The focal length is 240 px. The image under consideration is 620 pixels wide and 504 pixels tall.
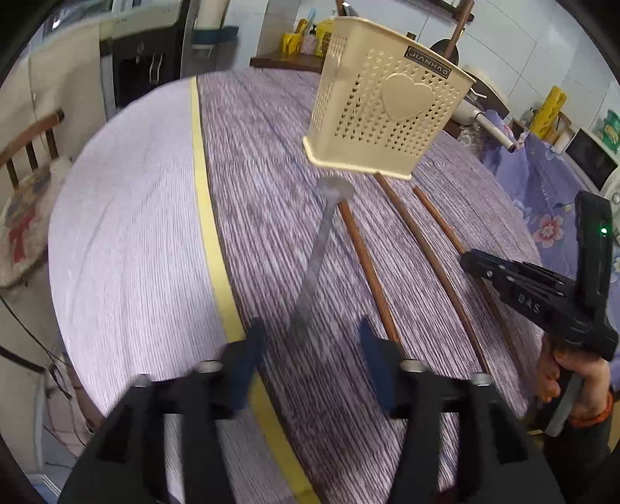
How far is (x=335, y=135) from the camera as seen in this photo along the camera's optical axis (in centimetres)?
20.1

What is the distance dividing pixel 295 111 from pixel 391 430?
0.374 m

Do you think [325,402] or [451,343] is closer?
[325,402]

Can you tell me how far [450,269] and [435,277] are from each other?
0.026 meters

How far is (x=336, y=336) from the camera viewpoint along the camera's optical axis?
135mm

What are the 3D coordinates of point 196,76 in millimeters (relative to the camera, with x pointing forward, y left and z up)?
(341, 239, 385)

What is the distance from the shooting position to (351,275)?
162mm

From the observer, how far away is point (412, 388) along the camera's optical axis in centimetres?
6.7

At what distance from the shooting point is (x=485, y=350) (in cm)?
15.4

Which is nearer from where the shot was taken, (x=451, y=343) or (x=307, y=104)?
(x=451, y=343)

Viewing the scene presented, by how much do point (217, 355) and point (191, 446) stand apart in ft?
0.240

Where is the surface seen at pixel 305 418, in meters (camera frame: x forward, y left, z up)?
(0.104, 0.003, -0.083)

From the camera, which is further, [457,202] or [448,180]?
[448,180]

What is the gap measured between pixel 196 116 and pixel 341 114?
192mm

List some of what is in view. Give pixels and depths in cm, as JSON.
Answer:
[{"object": "cream perforated utensil holder", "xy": [384, 116], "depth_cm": 18.3}, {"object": "metal spoon", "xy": [314, 256], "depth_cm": 16.3}]

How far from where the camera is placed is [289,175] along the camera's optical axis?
0.675 feet

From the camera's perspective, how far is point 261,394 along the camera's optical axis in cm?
10.7

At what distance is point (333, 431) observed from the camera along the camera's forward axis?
103mm
